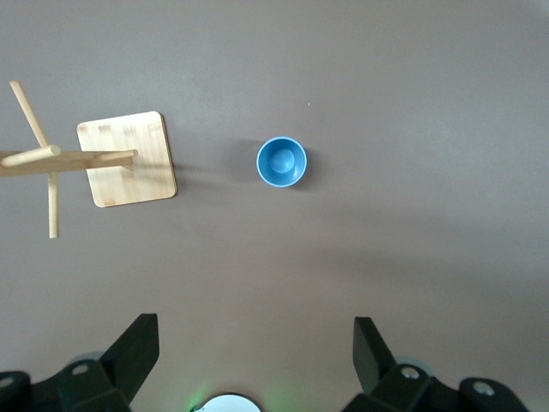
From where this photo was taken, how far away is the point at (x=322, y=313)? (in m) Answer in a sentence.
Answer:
From where the picture was taken, the point at (x=322, y=313) is about 0.681 metres away.
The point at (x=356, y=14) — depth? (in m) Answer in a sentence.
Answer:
The depth of the point at (x=356, y=14) is 0.581 metres.
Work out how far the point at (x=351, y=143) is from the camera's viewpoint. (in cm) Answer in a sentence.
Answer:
From where the picture was taken, the point at (x=351, y=143) is about 62.1 centimetres away.
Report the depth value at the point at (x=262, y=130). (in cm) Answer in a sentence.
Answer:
The camera sees the point at (x=262, y=130) at a depth of 61.8 centimetres.
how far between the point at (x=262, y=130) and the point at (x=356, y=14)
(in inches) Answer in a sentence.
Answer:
The distance separating the point at (x=262, y=130) and the point at (x=356, y=14) is roughly 10.3 inches.
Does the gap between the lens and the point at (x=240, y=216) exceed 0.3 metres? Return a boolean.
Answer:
True
